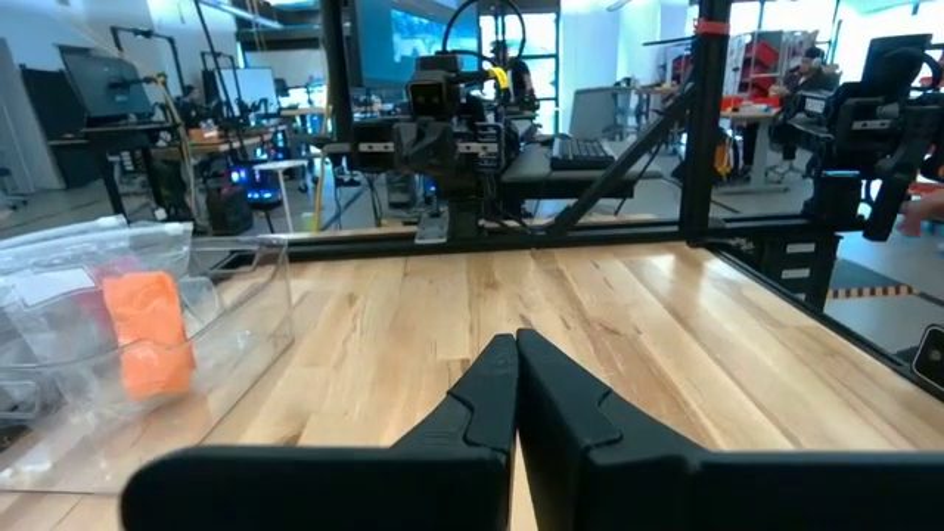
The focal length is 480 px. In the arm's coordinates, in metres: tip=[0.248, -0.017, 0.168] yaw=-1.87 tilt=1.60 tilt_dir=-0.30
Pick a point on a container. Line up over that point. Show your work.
Container: pixel (83, 432)
Going straight down, the gripper lands: below the image
Gap right in the image ≈ -0.344 m
Gap up in the image ≈ 0.223 m
Image right, in the arm's axes = (cos(yaw), sin(yaw)) = (cos(-1.87), sin(-1.87)) = (-0.295, -0.956)
Image up, in the arm's axes = (-sin(yaw), cos(yaw)) = (0.956, -0.295)
Move = gap right × image right + gap up × image up = -0.344 × (-0.295, -0.956) + 0.223 × (0.956, -0.295) = (0.315, 0.263) m
Goal = tip + move = (0.248, -0.017) + (0.315, 0.263) = (0.563, 0.246) m
Distance to move = √(0.315² + 0.263²) = 0.410 m
Lined up already (within 0.02 m)? 0.410 ≥ 0.02, so no
